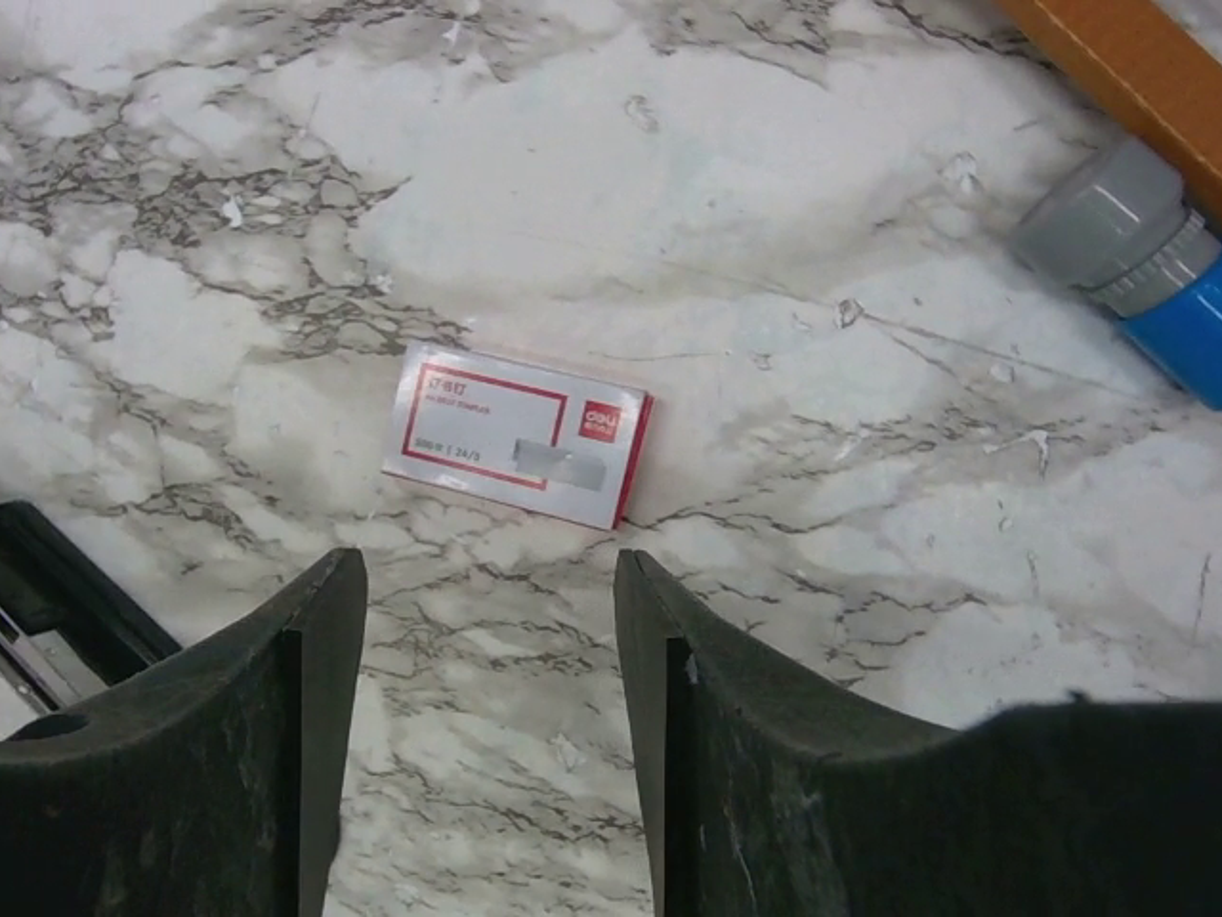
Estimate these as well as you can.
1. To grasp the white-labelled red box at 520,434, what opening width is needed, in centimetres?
3.9 centimetres
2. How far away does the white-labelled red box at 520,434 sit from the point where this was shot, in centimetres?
23.0 centimetres
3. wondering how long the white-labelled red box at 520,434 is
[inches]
2.8 inches
